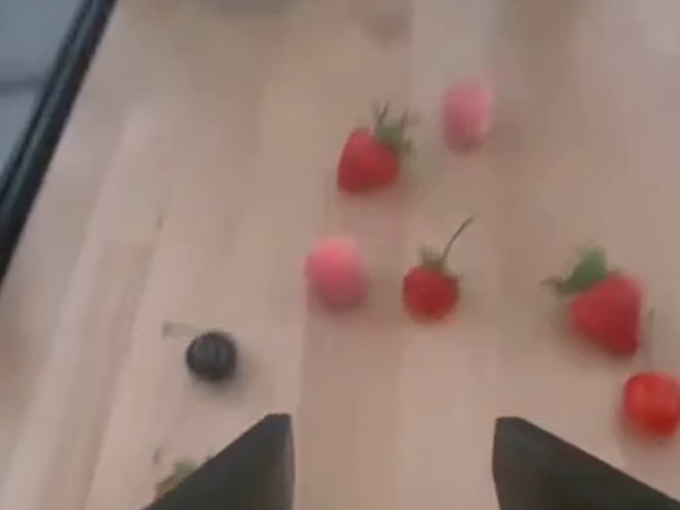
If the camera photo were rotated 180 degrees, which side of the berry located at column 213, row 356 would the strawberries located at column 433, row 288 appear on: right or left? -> Left.
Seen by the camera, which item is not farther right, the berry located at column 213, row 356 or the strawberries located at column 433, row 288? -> The berry.
